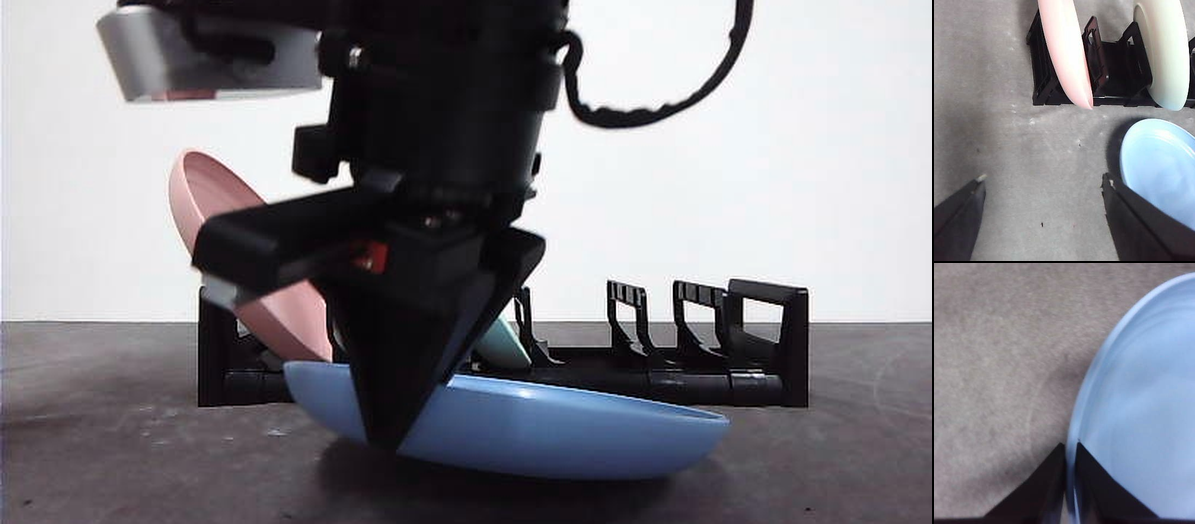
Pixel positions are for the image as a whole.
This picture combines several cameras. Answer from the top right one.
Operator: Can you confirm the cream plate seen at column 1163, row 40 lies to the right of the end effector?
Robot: yep
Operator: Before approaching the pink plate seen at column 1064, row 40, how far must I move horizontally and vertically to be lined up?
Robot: right 2.0 cm; up 4.7 cm
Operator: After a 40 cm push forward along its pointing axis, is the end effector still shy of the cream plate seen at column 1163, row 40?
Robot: nope
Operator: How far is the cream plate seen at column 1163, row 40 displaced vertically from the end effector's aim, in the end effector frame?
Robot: up 4.4 cm
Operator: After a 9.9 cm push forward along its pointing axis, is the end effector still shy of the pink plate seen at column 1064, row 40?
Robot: yep
